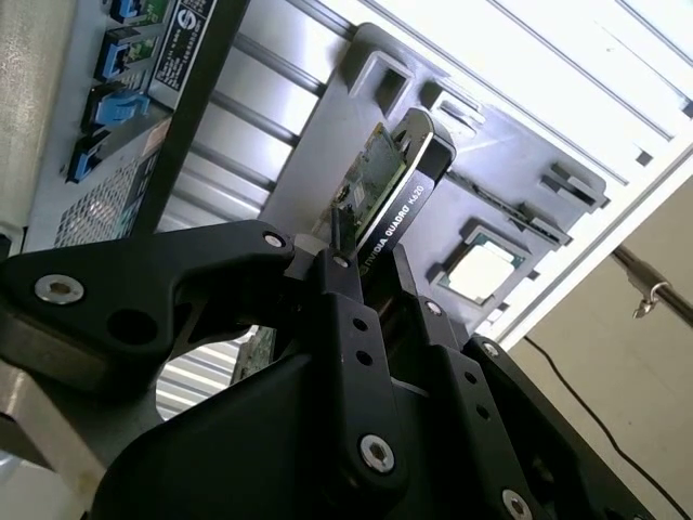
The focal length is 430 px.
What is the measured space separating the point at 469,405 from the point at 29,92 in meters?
0.142

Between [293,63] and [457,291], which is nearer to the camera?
[293,63]

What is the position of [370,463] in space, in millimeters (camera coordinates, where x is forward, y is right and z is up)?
(61, 4, -29)

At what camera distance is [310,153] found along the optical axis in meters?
0.303

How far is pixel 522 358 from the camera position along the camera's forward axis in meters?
1.573

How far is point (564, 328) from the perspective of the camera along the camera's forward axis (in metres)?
1.500

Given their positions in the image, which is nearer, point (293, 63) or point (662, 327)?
point (293, 63)

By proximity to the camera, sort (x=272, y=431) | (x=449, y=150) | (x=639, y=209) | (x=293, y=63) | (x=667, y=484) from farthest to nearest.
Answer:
(x=667, y=484) → (x=639, y=209) → (x=293, y=63) → (x=449, y=150) → (x=272, y=431)

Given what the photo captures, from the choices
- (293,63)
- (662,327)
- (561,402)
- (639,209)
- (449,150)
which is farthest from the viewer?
(561,402)

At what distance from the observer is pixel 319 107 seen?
288mm

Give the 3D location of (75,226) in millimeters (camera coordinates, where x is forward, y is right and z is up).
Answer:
(192, -122, 15)

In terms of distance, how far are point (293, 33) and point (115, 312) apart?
0.816ft

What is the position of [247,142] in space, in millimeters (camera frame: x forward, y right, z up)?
(301, -69, 82)

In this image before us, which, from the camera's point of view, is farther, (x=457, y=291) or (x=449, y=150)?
(x=457, y=291)

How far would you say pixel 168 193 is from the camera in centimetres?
29.8

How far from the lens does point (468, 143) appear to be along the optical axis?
0.299m

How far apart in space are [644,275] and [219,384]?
493 millimetres

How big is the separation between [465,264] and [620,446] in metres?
2.079

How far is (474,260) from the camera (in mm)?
332

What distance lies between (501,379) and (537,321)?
32.2 centimetres

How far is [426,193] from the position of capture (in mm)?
132

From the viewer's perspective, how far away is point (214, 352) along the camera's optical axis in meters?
0.408

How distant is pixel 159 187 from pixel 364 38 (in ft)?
0.553
